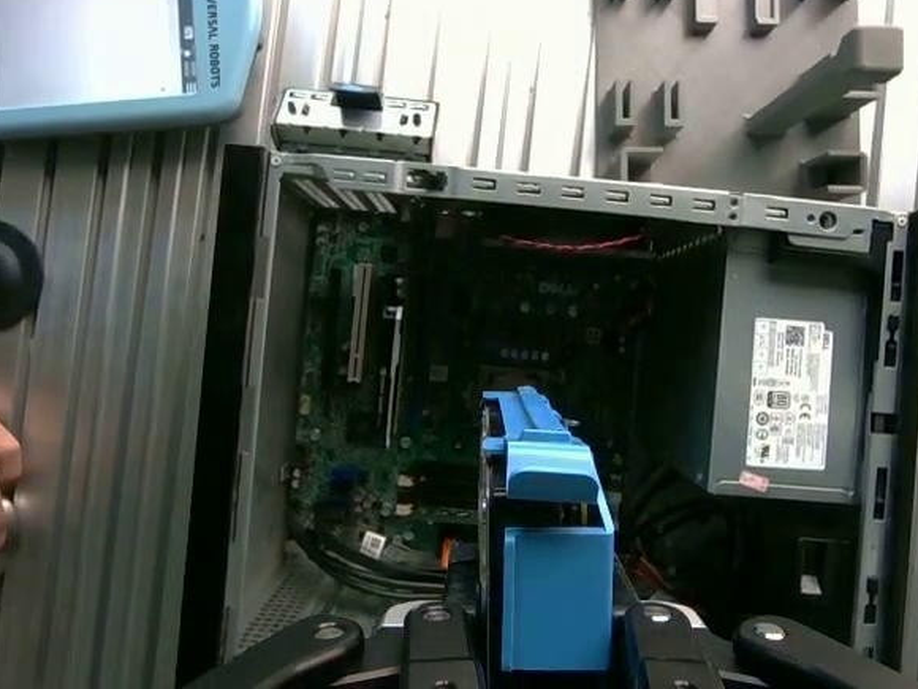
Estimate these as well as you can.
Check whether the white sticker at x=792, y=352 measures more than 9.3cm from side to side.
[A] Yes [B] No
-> [B] No
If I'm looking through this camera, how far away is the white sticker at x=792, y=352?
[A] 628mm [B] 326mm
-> [B] 326mm
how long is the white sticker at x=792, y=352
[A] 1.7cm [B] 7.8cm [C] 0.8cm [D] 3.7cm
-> [B] 7.8cm
